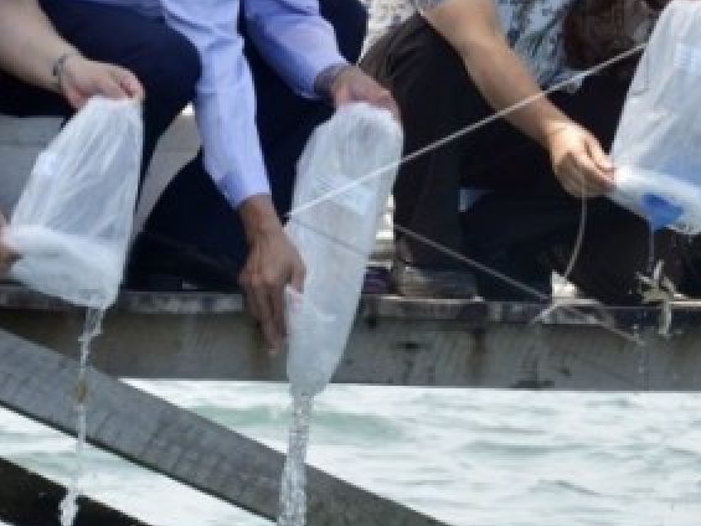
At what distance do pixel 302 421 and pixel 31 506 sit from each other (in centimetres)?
314

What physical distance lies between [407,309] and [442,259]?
0.37m

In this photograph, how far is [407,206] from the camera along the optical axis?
13.9m

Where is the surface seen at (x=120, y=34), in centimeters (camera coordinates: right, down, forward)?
(-51, -51, 1288)

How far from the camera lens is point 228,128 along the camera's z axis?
12771mm

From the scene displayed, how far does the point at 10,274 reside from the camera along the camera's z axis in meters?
12.3

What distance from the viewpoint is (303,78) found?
13588mm

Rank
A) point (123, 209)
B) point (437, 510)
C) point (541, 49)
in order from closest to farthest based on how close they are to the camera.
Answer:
point (123, 209)
point (541, 49)
point (437, 510)

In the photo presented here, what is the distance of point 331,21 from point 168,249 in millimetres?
877

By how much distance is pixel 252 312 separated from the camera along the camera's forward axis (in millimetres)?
12868

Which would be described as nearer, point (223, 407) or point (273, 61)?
point (273, 61)

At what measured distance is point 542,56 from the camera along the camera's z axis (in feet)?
47.9

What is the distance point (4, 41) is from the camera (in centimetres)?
1262

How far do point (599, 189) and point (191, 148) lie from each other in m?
2.91

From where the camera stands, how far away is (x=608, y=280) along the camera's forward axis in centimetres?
1460

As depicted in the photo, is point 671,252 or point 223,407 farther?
point 223,407

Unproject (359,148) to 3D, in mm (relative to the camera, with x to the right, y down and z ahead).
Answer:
(20, -260, 13102)

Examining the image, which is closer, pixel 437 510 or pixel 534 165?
pixel 534 165

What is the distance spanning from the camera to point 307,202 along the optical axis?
13059 millimetres

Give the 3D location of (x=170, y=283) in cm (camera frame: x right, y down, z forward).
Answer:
(-42, 5, 1356)

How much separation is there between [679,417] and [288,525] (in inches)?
876

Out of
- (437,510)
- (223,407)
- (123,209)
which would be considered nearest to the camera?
(123,209)

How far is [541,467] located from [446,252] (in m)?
17.2
